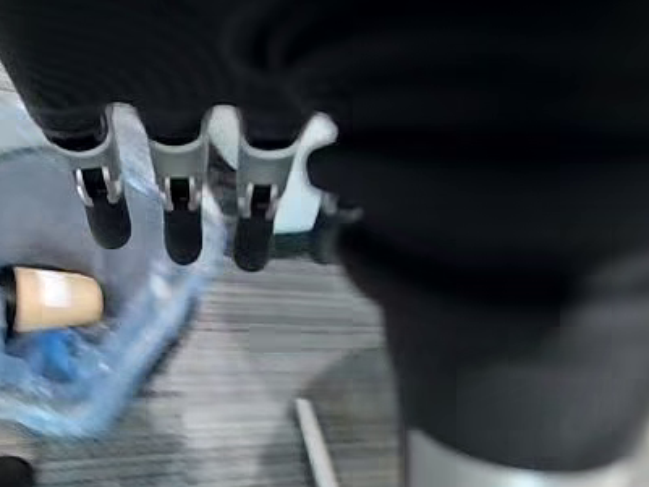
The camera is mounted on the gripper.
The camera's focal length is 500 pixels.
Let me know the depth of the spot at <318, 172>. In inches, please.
2.6 in
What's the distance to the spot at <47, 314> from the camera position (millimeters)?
446 mm
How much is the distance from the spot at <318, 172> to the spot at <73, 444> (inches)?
22.7 in
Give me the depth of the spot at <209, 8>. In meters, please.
0.064 m
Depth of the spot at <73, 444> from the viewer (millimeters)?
515 mm
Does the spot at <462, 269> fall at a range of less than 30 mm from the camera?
No
